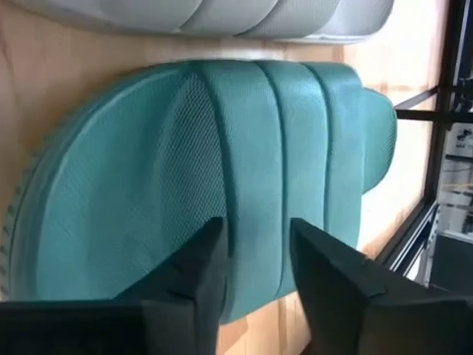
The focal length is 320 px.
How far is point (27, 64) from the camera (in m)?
0.10
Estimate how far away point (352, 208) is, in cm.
14.5
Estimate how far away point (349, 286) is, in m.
0.06
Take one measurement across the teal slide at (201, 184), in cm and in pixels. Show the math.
Real size ≈ 13.1 cm
Edges: (31, 166), (361, 201)
Apparent size = √((361 − 31)² + (201 − 166)²) = 332 px
